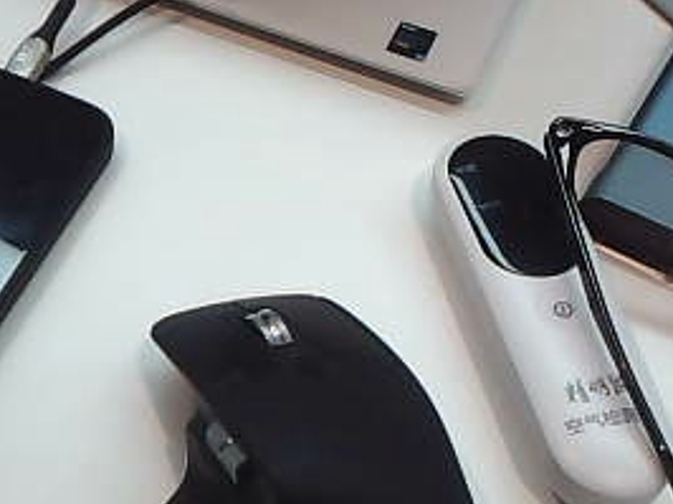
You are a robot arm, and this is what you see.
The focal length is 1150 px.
| further back: the black mouse at <312, 495> or point <368, 272> | point <368, 272> |
| measured depth of the plug at <21, 54> | 39.4 cm |
| lens-to-point <142, 3> distance | 41.9 cm |
| point <646, 24> camera distance | 44.8 cm |
| range to point <646, 229> | 36.2 cm |
| distance camera to point <51, 401> | 31.9 cm |
